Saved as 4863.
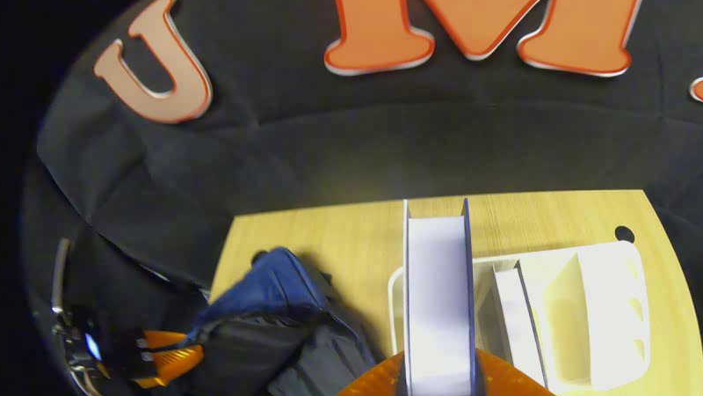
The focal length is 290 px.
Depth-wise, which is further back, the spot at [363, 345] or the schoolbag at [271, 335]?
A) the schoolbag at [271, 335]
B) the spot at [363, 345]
B
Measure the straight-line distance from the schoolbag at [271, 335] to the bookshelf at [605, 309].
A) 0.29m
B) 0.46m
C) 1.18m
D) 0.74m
B
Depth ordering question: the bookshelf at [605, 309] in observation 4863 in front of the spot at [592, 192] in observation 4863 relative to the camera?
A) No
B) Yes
B
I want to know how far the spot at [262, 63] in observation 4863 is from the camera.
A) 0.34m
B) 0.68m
A
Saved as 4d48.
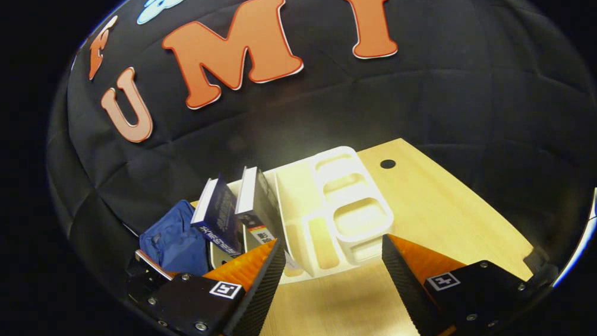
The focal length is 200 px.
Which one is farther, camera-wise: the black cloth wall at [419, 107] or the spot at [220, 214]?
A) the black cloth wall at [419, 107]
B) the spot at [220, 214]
A
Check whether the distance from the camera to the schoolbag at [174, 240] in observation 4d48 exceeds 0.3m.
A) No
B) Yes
B
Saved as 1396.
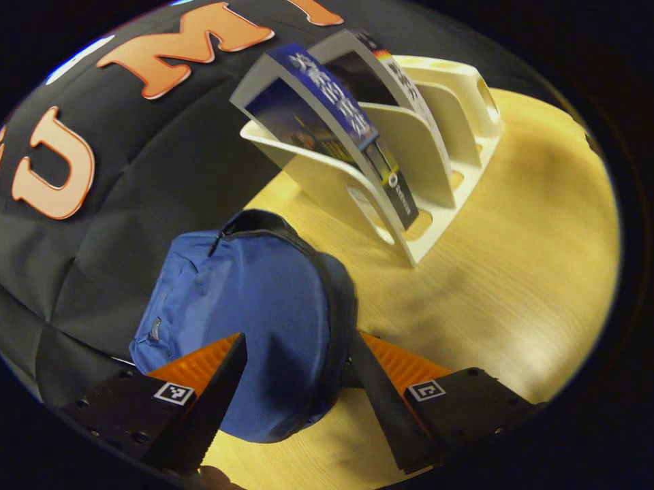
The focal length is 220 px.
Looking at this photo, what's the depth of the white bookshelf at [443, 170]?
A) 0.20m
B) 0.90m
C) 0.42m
A
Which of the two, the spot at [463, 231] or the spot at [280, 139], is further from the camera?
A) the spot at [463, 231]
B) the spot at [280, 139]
B
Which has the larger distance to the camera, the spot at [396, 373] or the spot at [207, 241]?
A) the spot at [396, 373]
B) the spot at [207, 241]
B
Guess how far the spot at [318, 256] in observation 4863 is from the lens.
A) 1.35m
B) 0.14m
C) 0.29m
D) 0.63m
D
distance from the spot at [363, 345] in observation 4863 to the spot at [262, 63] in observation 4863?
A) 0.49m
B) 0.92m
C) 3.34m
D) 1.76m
A
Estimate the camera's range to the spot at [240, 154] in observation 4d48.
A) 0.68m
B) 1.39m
A
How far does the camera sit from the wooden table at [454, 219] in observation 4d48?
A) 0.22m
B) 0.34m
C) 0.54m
B
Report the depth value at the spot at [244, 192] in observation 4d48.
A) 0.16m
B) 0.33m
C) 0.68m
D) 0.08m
B
